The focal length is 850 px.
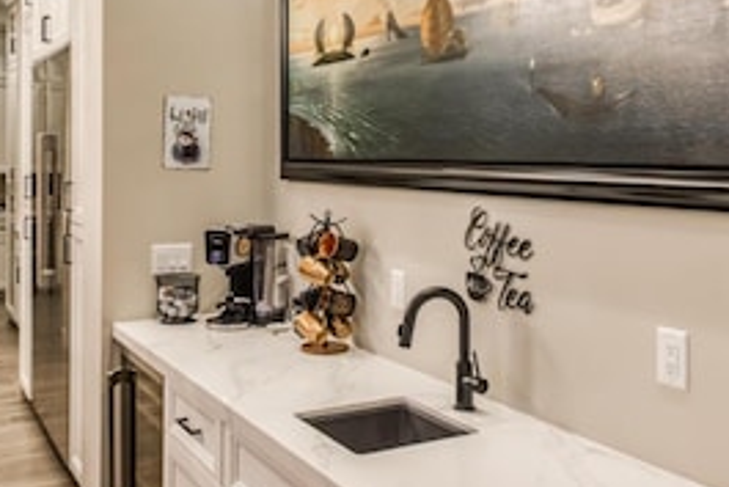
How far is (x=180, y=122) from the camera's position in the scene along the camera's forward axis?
3164 millimetres

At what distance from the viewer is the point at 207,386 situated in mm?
2295

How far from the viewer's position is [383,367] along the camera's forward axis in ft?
8.31

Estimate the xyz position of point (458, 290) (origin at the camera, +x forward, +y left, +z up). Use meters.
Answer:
(2.31, -0.25, -0.11)

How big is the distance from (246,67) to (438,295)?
5.12ft

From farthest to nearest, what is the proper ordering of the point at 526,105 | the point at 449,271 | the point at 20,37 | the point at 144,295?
the point at 20,37, the point at 144,295, the point at 449,271, the point at 526,105

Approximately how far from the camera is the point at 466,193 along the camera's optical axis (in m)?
2.24

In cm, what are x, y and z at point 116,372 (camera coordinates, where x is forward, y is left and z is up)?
(309, 89, -45)

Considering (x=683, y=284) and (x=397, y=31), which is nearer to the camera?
(x=683, y=284)

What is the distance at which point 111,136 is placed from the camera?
120 inches

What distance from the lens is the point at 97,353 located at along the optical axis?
3.17 m

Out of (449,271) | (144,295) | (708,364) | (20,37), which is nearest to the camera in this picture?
(708,364)

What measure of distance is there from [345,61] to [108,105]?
3.08ft

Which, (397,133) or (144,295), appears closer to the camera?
(397,133)

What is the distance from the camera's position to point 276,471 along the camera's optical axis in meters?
1.94

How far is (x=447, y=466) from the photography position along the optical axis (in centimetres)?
176

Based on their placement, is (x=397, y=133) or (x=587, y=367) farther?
(x=397, y=133)

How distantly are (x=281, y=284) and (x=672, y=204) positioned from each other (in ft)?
5.78

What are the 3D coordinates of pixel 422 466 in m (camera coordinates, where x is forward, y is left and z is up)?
(1.75, -0.11, -0.43)

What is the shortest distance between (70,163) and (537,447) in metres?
2.58

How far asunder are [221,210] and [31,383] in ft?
7.62

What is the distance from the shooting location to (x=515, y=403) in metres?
2.12

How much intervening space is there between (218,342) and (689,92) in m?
1.73
